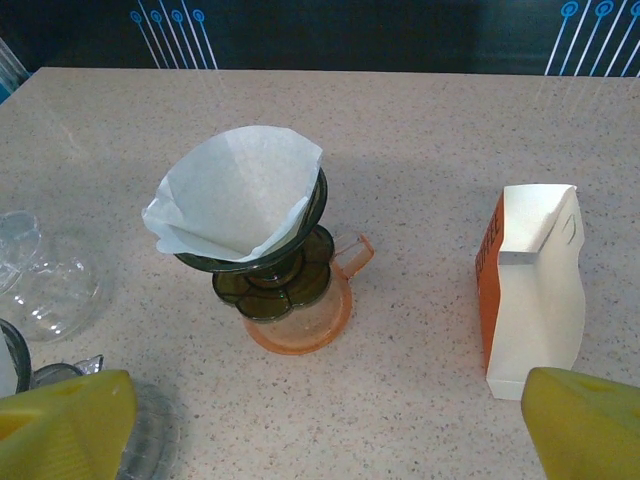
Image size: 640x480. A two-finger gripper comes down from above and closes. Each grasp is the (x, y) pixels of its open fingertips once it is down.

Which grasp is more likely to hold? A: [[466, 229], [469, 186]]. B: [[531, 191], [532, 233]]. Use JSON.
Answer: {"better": "B", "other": "misses"}

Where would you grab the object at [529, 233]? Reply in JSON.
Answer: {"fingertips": [[480, 228], [590, 261]]}

